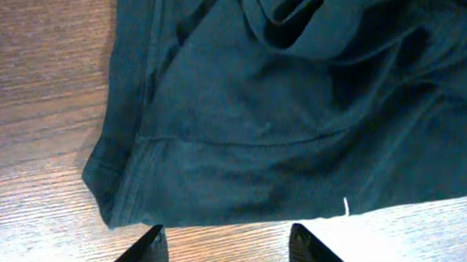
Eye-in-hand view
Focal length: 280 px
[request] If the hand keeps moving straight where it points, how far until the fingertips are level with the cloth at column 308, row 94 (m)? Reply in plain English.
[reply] Along the tool axis, the cloth at column 308, row 94 sits beyond the tool tip by 0.085 m.
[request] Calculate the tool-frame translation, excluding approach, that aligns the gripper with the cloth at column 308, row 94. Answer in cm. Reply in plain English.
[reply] To line the gripper up with the cloth at column 308, row 94 in its own frame, it should move 4.5 cm to the right and 2.5 cm up.
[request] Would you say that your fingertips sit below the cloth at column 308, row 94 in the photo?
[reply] Yes.
